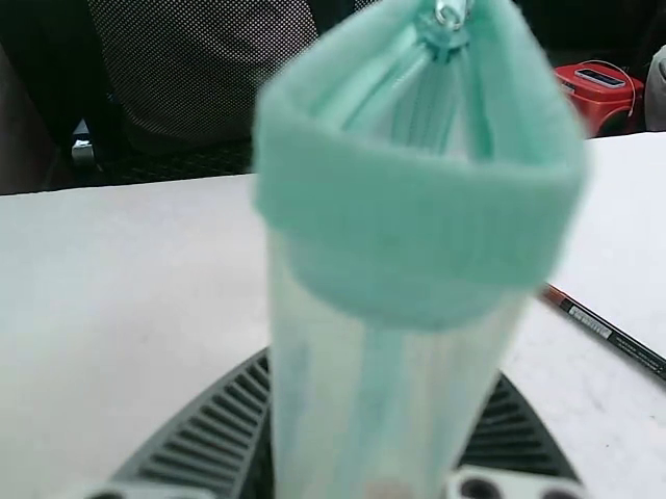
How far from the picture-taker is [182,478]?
8.0 cm

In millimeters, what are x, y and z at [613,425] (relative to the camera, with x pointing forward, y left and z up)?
(239, -143, -91)

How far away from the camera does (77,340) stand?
285 millimetres

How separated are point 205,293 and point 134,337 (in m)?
0.050

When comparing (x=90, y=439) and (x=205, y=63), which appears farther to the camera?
(x=205, y=63)

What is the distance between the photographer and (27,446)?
0.235m

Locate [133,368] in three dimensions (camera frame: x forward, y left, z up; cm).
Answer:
(26.9, 11.3, -6.9)

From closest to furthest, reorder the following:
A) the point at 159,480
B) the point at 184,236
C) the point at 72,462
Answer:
the point at 159,480 < the point at 72,462 < the point at 184,236

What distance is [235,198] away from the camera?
0.384m

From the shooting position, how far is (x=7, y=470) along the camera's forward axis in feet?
0.743

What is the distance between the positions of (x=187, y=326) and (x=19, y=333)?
0.338ft

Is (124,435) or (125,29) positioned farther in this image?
(125,29)

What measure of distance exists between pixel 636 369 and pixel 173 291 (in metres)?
0.281

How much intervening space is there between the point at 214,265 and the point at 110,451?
132mm

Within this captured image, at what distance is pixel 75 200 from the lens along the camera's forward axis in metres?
0.389

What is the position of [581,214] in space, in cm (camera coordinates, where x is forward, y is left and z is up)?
(36.0, -19.0, 2.5)

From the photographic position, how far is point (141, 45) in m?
0.619

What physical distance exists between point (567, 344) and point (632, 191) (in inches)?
7.04

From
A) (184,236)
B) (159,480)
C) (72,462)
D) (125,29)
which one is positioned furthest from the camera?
(125,29)

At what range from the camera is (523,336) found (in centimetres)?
27.5

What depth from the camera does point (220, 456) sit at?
8.5cm

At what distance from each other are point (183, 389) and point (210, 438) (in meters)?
0.183

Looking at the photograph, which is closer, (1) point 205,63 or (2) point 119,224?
(2) point 119,224
